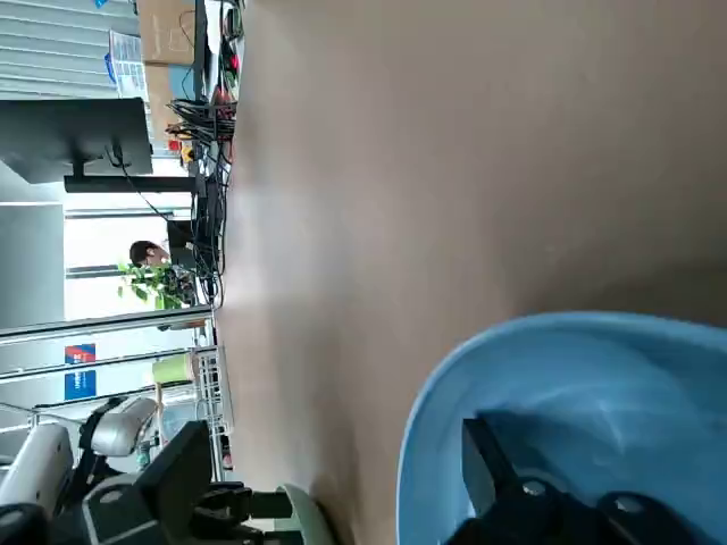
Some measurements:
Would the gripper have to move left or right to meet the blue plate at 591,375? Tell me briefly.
Right, judging by the image.

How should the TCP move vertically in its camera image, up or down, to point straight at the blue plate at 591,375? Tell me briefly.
Up, in the image.

